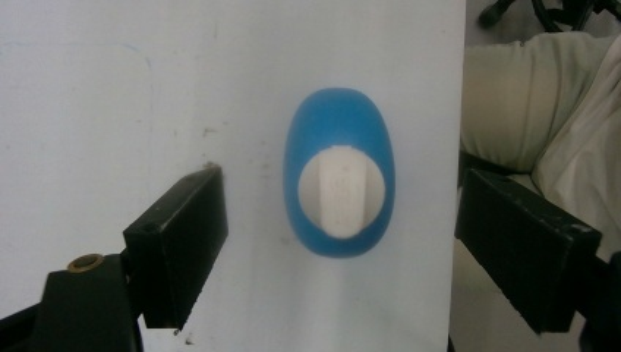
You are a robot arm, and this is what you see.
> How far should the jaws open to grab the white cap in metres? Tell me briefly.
Just about 0.032 m.
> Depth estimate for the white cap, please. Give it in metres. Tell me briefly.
Somewhere near 0.113 m.
